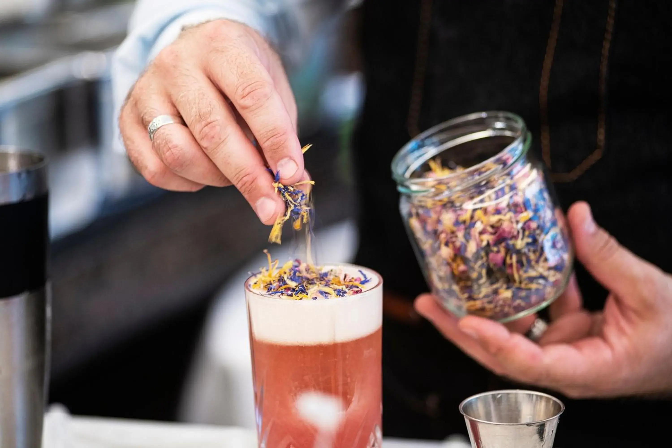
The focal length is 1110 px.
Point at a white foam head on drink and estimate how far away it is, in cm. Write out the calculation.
Position in the image: (318, 315)
Endpoints: (250, 324), (381, 307)
Apparent size = √((381 − 250)² + (324 − 307)²) = 132 px
True size ≈ 6.0 cm
Depth = focal length × true size / apparent size = 1110 × 6.0 / 132 = 50.5 cm
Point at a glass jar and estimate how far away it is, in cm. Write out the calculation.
Position in the image: (482, 216)
Endpoints: (444, 123), (525, 315)
Apparent size = √((525 − 444)² + (315 − 123)²) = 208 px
True size ≈ 11.1 cm
Depth = focal length × true size / apparent size = 1110 × 11.1 / 208 = 59.2 cm
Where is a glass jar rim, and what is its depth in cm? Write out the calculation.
Position in the image: (455, 123)
Endpoints: (392, 173), (527, 128)
Apparent size = √((527 − 392)² + (173 − 128)²) = 142 px
True size ≈ 8.1 cm
Depth = focal length × true size / apparent size = 1110 × 8.1 / 142 = 63.3 cm
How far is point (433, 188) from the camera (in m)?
0.588
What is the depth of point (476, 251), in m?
0.582
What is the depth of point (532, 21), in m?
0.690
